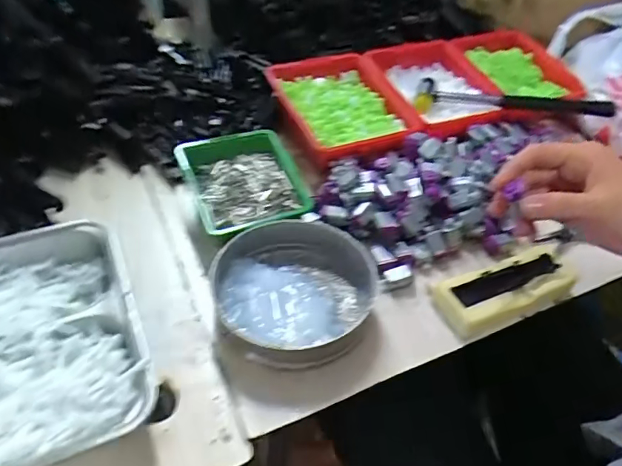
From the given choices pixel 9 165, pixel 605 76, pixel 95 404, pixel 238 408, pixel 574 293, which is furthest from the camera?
pixel 605 76

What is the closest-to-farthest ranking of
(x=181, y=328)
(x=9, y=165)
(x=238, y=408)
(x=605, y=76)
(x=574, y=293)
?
(x=238, y=408)
(x=181, y=328)
(x=574, y=293)
(x=9, y=165)
(x=605, y=76)

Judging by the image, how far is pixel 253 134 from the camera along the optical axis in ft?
1.735

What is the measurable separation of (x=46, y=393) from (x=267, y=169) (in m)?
0.295

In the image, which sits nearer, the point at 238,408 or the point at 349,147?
the point at 238,408

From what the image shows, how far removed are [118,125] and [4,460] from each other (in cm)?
38.6

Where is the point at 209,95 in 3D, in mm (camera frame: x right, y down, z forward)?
(-137, -187, 653)

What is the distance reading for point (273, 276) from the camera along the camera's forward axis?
44.5 centimetres

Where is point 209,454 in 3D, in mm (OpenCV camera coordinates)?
(-72, 157, 339)

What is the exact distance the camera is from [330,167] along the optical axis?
0.541m

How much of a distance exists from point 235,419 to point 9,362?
165mm

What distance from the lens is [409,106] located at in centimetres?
62.0

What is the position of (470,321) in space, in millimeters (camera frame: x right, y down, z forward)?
(137, 76, 411)

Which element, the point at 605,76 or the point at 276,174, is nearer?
the point at 276,174

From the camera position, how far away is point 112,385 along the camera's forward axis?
0.333 metres

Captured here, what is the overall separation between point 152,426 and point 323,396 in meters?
0.128

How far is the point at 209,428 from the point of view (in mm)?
354

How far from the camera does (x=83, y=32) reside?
2.024ft

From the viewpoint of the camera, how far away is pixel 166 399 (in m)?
0.368

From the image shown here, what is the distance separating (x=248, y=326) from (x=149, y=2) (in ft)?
1.641

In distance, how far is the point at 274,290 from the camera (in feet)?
1.406

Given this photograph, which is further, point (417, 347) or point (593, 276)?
point (593, 276)

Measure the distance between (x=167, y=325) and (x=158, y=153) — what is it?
0.251 m
